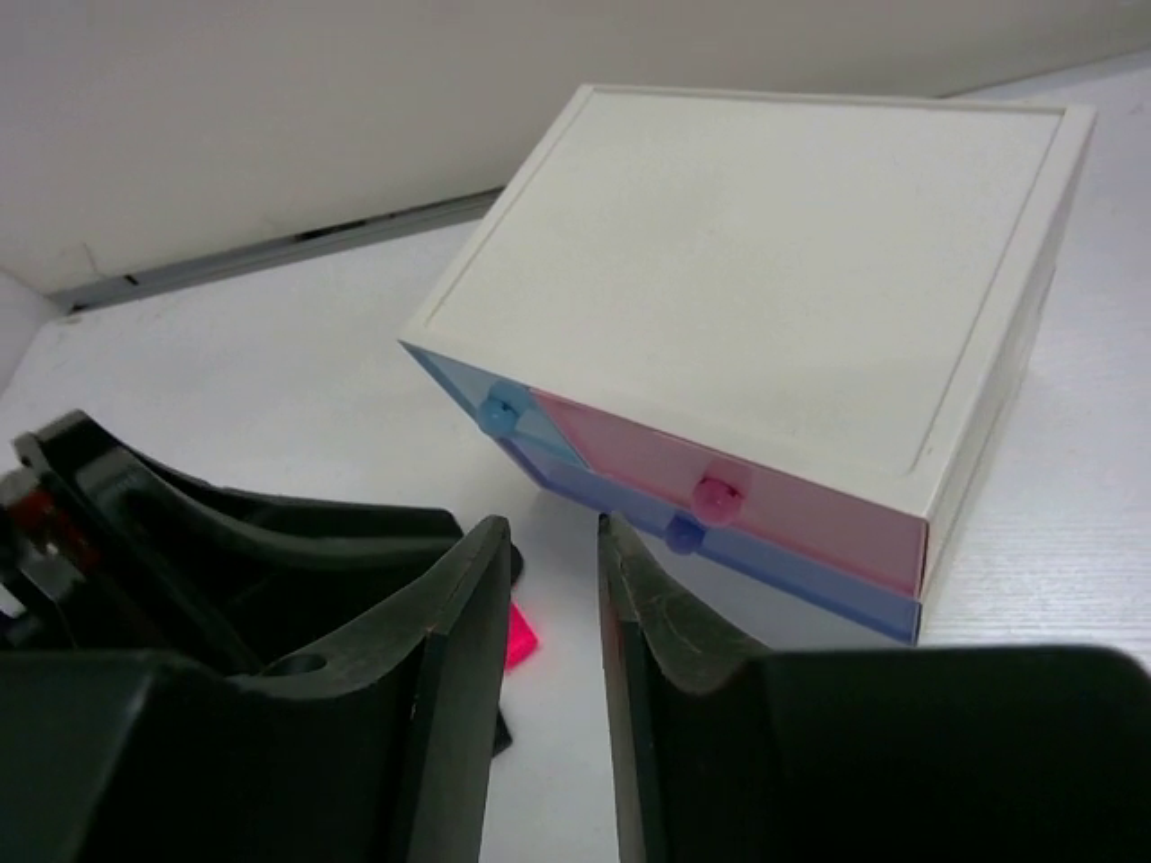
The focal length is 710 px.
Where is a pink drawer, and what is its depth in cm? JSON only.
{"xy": [876, 543], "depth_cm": 24.1}
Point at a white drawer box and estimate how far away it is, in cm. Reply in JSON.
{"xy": [752, 306], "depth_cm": 25.9}
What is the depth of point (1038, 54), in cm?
49.6
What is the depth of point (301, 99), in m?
0.580
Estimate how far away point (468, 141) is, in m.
0.604
